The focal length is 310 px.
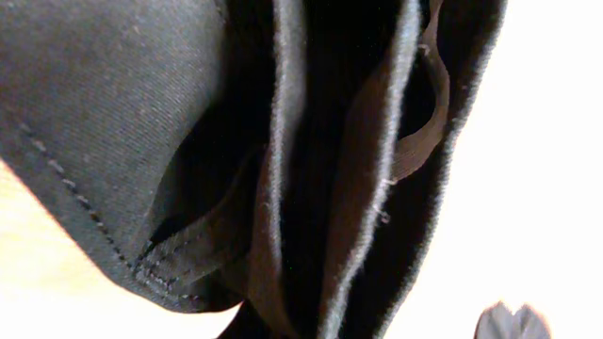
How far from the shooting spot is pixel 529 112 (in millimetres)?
485

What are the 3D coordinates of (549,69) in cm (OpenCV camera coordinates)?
(32.9, -13.5, 40.3)

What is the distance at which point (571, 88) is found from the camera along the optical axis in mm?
424

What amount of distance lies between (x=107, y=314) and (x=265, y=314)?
30.7 cm

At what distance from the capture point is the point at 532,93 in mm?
450

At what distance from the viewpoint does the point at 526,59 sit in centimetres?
39.6

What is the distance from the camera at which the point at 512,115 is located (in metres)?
0.501

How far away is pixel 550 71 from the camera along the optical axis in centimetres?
40.6

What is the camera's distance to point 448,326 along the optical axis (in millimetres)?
588

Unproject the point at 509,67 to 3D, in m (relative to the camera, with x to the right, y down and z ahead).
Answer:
(0.281, -0.140, 0.412)

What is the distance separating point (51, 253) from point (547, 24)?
0.564 meters

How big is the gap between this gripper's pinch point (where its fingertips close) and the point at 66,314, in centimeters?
29.0

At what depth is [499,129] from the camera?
53.9cm

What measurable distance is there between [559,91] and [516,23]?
16.0cm

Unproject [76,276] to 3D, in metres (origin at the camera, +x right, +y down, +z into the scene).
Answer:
(-0.208, 0.098, 0.278)

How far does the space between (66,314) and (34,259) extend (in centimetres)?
5.7

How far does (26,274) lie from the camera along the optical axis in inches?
10.19

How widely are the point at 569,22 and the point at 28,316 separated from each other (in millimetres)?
609
